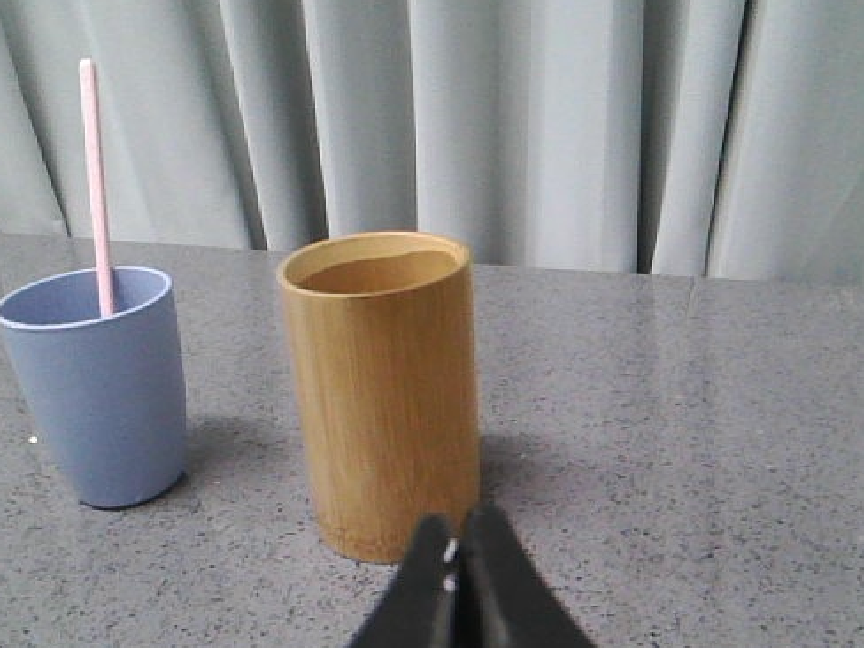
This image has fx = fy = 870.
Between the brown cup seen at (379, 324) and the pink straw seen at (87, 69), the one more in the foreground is the brown cup.
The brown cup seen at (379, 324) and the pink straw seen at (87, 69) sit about 231 millimeters from each other.
